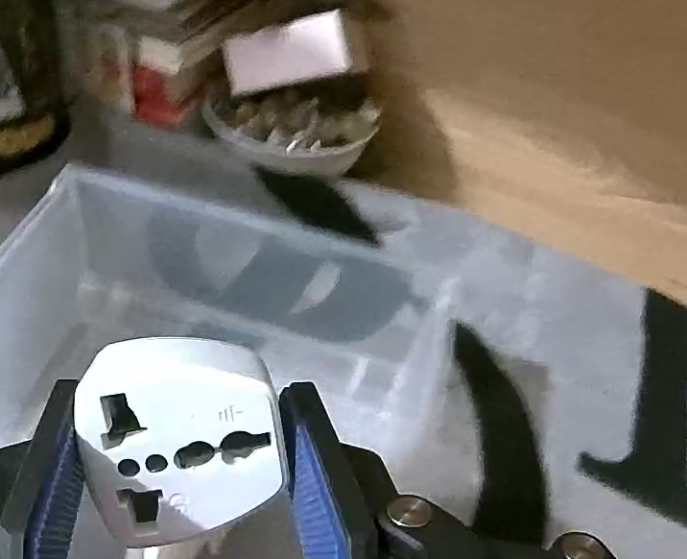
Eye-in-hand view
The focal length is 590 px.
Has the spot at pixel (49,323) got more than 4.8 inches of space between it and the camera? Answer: yes
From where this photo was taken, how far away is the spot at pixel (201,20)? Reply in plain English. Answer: Close to 11.7 inches.
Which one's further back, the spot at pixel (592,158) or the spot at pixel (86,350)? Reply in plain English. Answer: That's the spot at pixel (592,158).
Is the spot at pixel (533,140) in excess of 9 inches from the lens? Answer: yes
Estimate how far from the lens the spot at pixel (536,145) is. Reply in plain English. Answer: About 14.8 inches.
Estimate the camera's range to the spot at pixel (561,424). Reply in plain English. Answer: 10.8 inches.
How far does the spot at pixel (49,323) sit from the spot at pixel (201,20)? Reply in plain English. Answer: Approximately 7.2 inches.
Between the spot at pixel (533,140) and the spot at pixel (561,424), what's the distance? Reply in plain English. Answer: That's roughly 7.4 inches.
